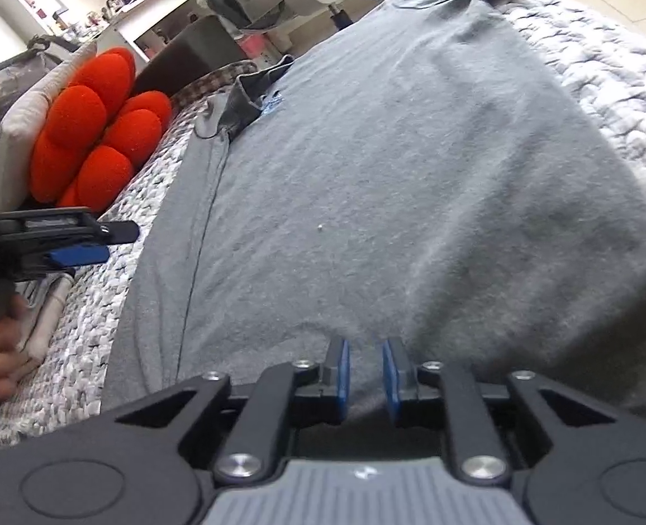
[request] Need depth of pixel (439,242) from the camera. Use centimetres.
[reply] 18.2 cm
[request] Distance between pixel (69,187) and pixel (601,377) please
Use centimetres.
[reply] 92.1 cm
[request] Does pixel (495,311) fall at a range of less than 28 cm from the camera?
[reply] yes
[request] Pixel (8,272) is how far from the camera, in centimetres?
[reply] 23.2 cm
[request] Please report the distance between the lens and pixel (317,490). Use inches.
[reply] 2.1 in
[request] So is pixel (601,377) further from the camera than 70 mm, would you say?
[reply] yes
